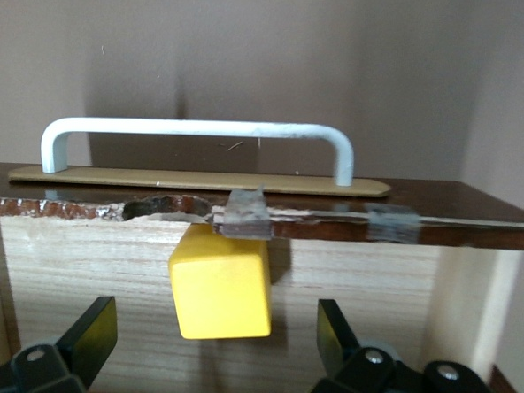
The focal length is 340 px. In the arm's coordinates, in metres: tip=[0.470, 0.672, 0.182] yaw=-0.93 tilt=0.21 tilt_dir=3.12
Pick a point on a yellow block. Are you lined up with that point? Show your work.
Yellow block: at (219, 277)
Going straight down, the gripper lands at: (228, 280)
Error right in the image ≈ -0.004 m
Error up in the image ≈ 0.002 m
Image right, in the arm's axes = (cos(yaw), sin(yaw)) = (cos(-0.93), sin(-0.93)) = (0.598, -0.802)
Image up, in the arm's axes = (-sin(yaw), cos(yaw)) = (0.802, 0.598)
Move = error right · image right + error up · image up = -0.004 · (0.598, -0.802) + 0.002 · (0.802, 0.598) = (-0.001, 0.004) m
Goal = tip + move = (0.470, 0.672) + (-0.001, 0.004) = (0.469, 0.676) m
Length of the move = √((-0.001)² + 0.004²) = 0.004 m
Lined up (within 0.02 m)? 0.004 < 0.02, so yes
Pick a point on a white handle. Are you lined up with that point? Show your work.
White handle: at (55, 136)
Going straight down, the gripper lands at: (228, 280)
Error right in the image ≈ -0.097 m
Error up in the image ≈ 0.076 m
Image right, in the arm's axes = (cos(yaw), sin(yaw)) = (cos(-0.93), sin(-0.93)) = (0.598, -0.802)
Image up, in the arm's axes = (-sin(yaw), cos(yaw)) = (0.802, 0.598)
Move = error right · image right + error up · image up = -0.097 · (0.598, -0.802) + 0.076 · (0.802, 0.598) = (0.003, 0.123) m
Goal = tip + move = (0.470, 0.672) + (0.003, 0.123) = (0.473, 0.795) m
Length of the move = √(0.003² + 0.123²) = 0.123 m
Lined up (within 0.02 m)? 0.123 ≥ 0.02, so no
